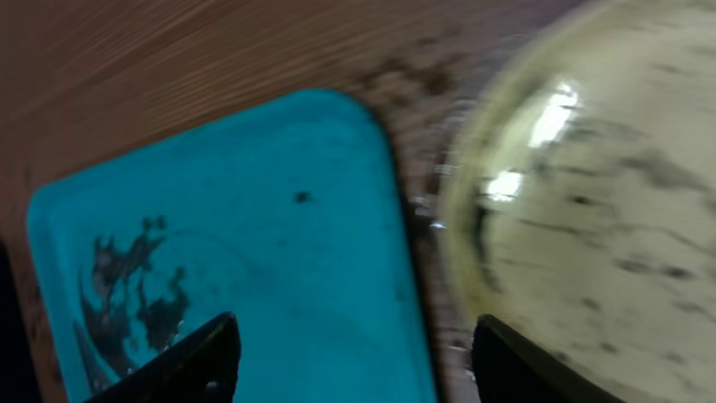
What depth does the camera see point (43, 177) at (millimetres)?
Approximately 385 millimetres
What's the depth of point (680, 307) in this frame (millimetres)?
Approximately 146 millimetres
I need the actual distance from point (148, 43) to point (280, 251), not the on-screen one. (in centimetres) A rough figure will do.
Approximately 20 centimetres
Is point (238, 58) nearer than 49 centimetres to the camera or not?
Yep
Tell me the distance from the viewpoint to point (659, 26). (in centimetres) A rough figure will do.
Approximately 14 centimetres
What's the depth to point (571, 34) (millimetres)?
Approximately 141 millimetres
